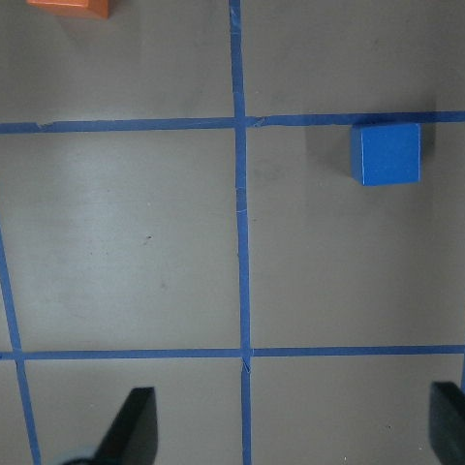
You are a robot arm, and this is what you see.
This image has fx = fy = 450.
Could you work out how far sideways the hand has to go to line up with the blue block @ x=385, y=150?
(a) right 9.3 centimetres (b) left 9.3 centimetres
(a)
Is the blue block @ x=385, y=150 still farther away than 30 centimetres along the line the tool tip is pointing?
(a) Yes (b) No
(b)
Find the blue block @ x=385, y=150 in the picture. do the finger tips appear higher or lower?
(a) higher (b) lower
(b)
